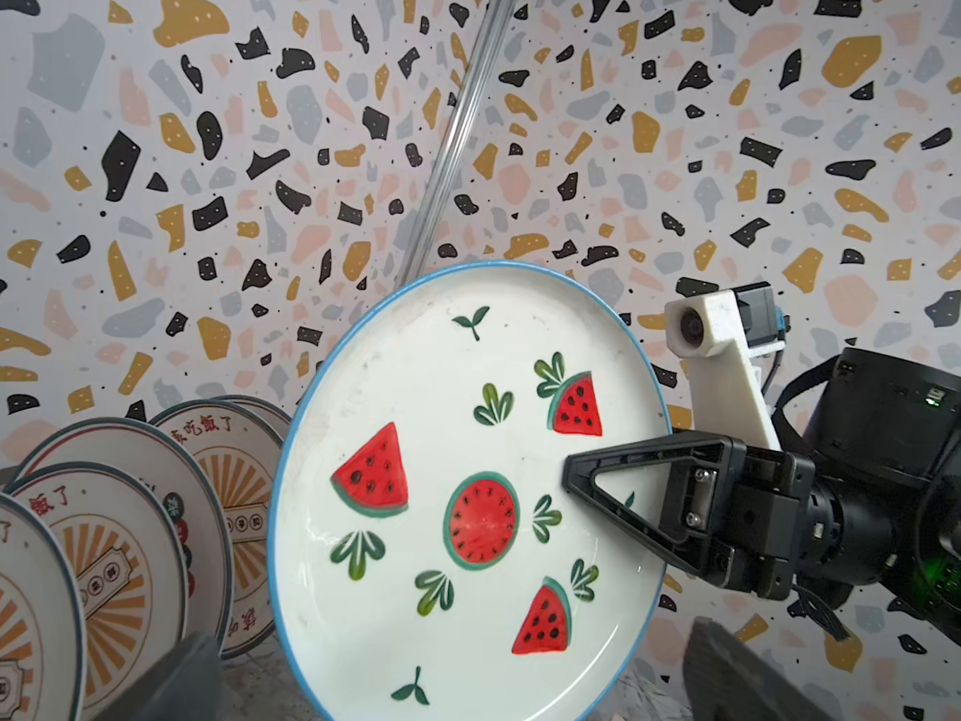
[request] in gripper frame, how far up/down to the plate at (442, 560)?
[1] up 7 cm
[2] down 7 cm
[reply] [2] down 7 cm
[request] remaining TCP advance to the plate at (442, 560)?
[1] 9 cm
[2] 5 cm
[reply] [1] 9 cm
